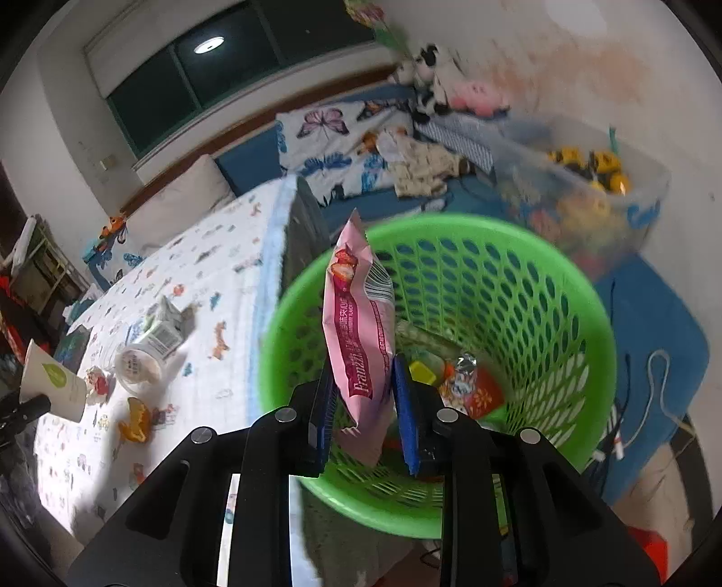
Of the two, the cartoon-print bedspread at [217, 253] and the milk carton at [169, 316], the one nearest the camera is the milk carton.
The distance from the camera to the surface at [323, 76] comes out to 1.438 metres.
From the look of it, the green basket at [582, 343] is 0.163 metres from the camera.
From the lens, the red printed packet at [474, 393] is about 0.291 metres away.
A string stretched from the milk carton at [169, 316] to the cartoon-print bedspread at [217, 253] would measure 0.153 metres.
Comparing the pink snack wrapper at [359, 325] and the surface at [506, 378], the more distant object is the surface at [506, 378].
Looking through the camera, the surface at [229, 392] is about 0.213 metres away.
